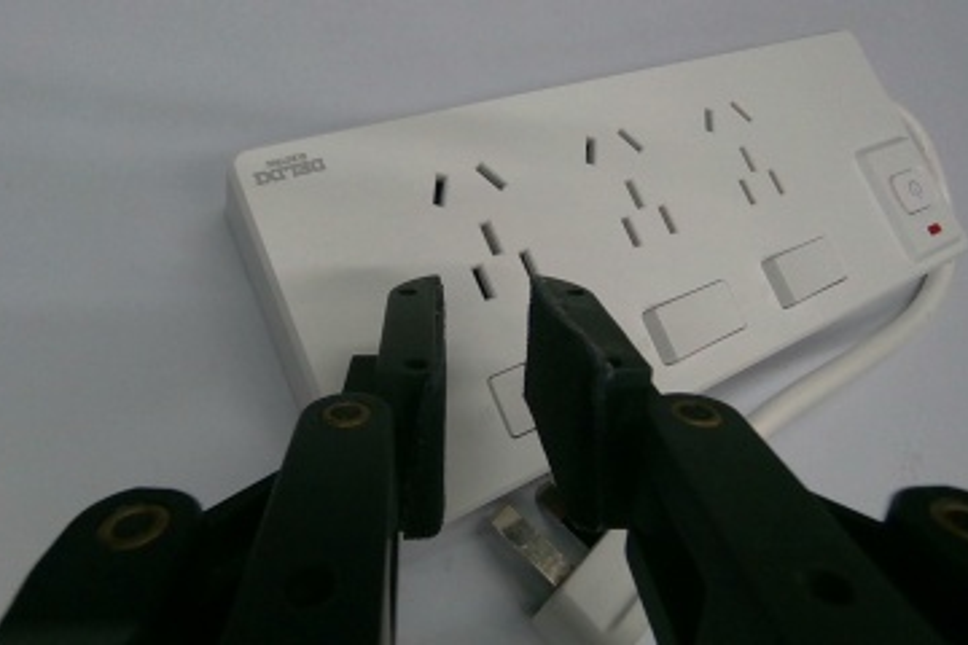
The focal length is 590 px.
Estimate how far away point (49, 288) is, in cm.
12.3
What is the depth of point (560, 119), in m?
0.147
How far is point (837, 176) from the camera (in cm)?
17.4
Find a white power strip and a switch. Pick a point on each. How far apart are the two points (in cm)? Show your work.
White power strip: at (713, 186), depth ~ 15.7 cm
Switch: at (697, 318), depth ~ 14.2 cm
Difference across the image ~ 3.7 cm
Depth difference = 15.7 - 14.2 = 1.5 cm
Total distance = sqrt(difference across the image**2 + depth difference**2) = sqrt(3.7**2 + 1.5**2) = 4.0 cm
